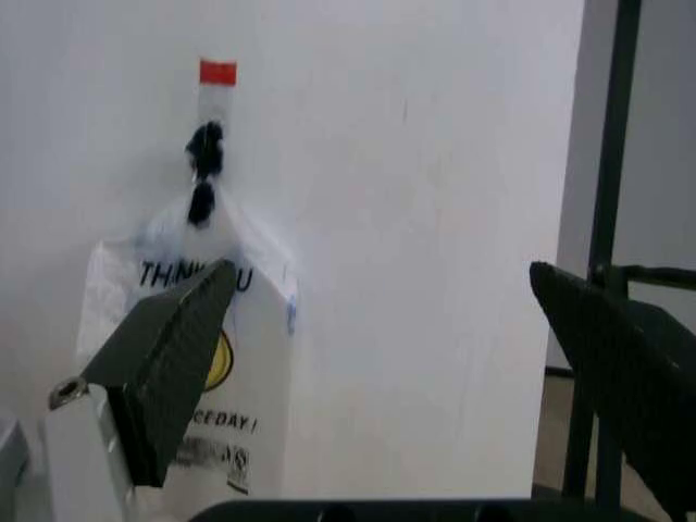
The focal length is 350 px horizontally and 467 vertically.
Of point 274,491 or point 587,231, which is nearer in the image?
point 274,491

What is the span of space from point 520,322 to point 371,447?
0.260 m

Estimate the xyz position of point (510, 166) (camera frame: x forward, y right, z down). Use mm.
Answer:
(514, 243, -105)

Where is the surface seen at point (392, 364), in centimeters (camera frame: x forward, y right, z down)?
(51.0, 6.9, 11.1)

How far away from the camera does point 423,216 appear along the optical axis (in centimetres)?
50.8

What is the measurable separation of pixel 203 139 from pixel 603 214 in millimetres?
961

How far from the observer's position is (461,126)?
20.02 inches

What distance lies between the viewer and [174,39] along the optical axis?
0.485m

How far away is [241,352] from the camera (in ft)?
1.527

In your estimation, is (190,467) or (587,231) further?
(587,231)

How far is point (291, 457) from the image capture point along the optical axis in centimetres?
50.2

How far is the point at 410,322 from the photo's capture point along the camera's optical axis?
1.674 ft

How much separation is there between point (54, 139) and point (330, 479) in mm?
524

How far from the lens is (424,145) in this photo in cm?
50.6

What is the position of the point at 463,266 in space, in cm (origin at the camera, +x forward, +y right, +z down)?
(51.3, 17.4, 0.5)

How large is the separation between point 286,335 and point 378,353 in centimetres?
14.0

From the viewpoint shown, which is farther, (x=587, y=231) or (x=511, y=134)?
(x=587, y=231)

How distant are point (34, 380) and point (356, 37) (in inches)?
22.70

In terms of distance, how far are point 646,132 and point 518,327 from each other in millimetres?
711

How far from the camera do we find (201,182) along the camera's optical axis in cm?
46.8

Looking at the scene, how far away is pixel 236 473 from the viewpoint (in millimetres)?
477
